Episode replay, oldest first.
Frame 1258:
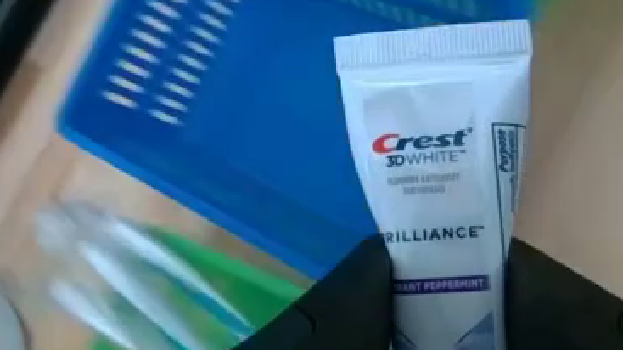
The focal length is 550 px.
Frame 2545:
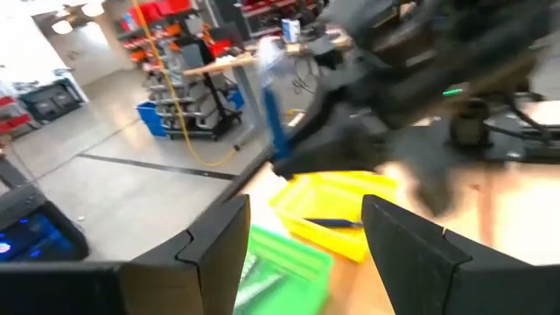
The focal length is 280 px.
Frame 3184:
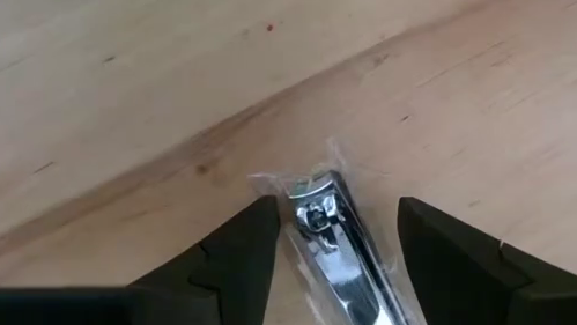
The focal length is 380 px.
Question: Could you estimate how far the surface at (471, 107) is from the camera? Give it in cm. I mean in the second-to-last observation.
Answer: Roughly 39.3 centimeters.

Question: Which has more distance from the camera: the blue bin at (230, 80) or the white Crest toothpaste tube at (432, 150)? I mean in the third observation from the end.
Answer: The blue bin.

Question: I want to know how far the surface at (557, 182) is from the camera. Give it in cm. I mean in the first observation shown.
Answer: Roughly 20.4 centimeters.

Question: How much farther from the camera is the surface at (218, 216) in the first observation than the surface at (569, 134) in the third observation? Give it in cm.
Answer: 7.5 centimeters.

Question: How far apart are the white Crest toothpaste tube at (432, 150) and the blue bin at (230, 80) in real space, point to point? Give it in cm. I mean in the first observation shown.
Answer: Roughly 18.5 centimeters.

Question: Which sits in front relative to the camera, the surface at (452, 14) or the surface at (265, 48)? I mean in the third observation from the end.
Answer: The surface at (452, 14).

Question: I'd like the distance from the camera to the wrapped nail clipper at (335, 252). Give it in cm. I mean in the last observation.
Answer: Roughly 10.8 centimeters.

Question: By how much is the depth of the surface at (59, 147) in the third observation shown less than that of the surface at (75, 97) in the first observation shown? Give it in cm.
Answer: 12.2 centimeters.

